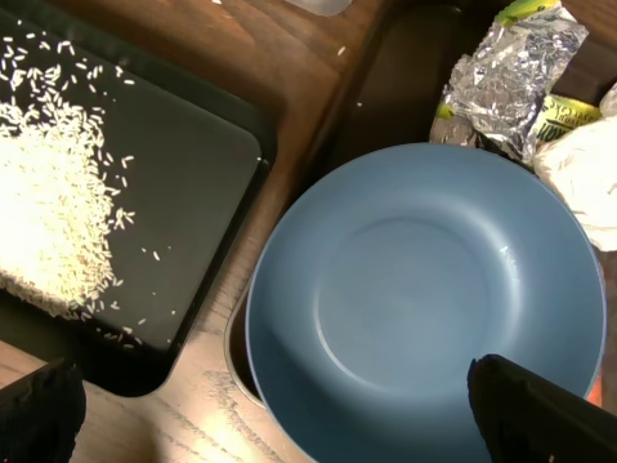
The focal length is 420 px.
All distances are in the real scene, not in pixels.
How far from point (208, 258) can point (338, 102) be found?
134 mm

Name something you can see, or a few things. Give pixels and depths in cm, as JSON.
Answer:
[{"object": "foil ball", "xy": [503, 76], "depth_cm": 24.7}, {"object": "yellow-green wrapper", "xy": [548, 115], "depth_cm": 27.2}, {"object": "dark blue plate", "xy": [427, 295], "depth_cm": 28.5}, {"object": "black bin", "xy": [219, 168], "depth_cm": 27.1}, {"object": "tissue", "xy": [607, 168], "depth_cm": 26.1}]

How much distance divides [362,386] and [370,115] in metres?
0.181

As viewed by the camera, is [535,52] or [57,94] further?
[57,94]

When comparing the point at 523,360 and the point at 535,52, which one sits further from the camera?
the point at 523,360

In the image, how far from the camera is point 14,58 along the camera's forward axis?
25.3 centimetres

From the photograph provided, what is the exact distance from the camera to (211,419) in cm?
28.4

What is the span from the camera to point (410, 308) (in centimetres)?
28.5

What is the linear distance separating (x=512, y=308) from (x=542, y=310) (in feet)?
0.061

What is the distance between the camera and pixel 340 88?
0.276 meters

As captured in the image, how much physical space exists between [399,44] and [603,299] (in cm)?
19.3

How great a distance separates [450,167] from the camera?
9.80 inches

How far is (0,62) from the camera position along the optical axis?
0.253 m

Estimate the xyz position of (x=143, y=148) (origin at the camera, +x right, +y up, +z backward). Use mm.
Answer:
(-108, 54, -265)

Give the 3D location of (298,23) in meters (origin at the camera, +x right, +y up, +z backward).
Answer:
(-0.007, 0.135, -0.271)

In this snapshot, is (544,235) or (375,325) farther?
(375,325)

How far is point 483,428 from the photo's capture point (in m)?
0.095

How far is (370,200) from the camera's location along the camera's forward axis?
0.265 meters
